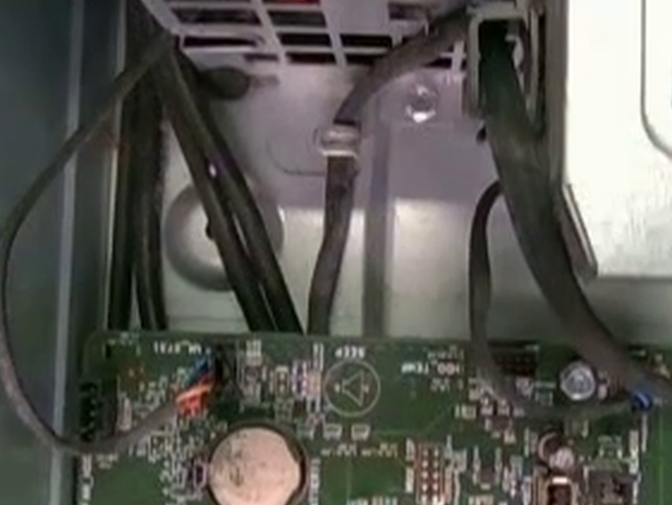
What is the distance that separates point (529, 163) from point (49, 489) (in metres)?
0.129

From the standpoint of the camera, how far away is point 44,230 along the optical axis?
0.201m

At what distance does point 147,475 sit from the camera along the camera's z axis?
0.215m

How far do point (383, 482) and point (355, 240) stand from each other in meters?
0.058

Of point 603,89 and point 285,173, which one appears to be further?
point 285,173

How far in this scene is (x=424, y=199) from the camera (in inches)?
9.04

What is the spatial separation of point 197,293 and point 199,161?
0.032 m

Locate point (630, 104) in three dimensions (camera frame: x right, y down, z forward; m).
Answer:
(0.042, -0.021, 0.132)

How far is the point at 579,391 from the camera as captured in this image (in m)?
0.208

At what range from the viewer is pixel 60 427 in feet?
0.684

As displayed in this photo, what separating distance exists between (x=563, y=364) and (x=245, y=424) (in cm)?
7.2

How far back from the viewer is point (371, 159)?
9.15 inches

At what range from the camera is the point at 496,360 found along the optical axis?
0.688ft

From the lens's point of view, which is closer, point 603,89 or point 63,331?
point 603,89

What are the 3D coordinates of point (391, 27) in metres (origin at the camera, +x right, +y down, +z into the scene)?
(0.012, -0.046, 0.197)

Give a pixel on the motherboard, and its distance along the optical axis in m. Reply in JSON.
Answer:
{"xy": [630, 499], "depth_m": 0.201}

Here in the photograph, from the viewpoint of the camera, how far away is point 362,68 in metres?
0.227
